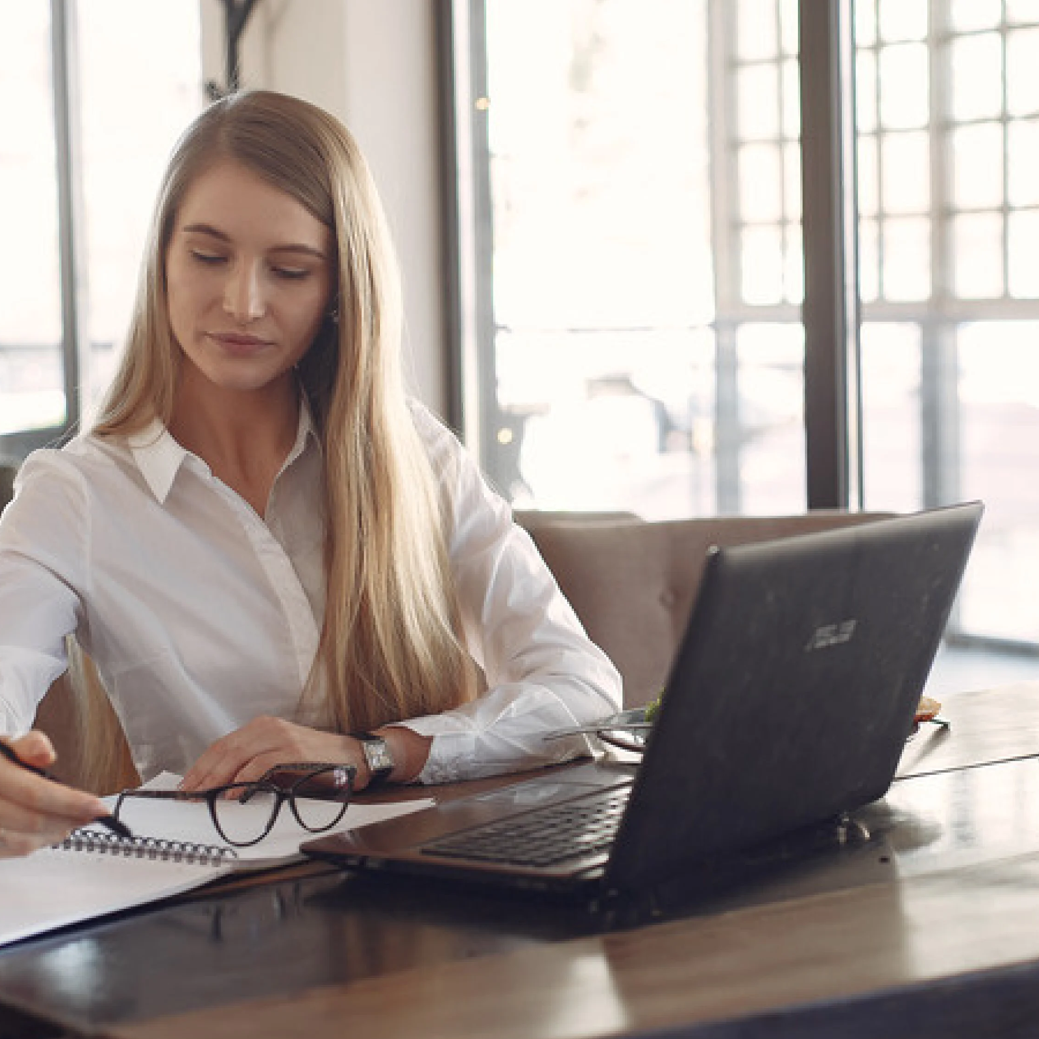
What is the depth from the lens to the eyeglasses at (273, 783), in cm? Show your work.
Opposite edges: (98, 821), (356, 778)
True span parallel to the image plane ≈ 19.9 cm
Span in the image = √((356 - 98)² + (821 - 778)²) = 262 px
Focal length ≈ 1980 px
Depth = focal length × true span / span in the image = 1980 × 19.9 / 262 = 150.4 cm
